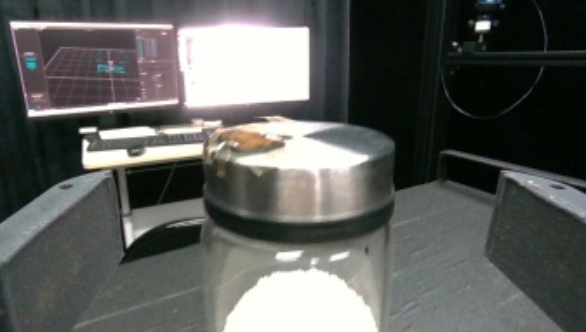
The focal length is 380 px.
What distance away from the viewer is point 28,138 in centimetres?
150.8

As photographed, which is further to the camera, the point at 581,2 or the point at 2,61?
the point at 2,61

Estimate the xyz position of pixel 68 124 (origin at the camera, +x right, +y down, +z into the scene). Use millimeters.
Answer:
(-976, -182, 1565)

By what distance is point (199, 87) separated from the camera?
5.402ft

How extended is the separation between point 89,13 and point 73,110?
1.365ft

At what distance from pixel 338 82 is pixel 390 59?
59.8 cm

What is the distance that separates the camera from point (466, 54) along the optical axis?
1.193m

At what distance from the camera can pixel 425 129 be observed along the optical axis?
130.6 centimetres

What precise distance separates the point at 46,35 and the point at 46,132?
1.349ft

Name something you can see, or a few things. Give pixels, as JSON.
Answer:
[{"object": "metal-lidded jar", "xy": [296, 240]}]

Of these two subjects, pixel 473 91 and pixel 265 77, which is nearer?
pixel 473 91

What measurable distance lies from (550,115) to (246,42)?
3.825ft

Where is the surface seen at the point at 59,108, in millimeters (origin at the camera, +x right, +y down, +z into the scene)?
(-936, -231, 1441)

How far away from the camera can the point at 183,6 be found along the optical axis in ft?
5.459

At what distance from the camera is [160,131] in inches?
63.58

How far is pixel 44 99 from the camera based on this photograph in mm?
1408

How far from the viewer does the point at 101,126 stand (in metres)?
1.574
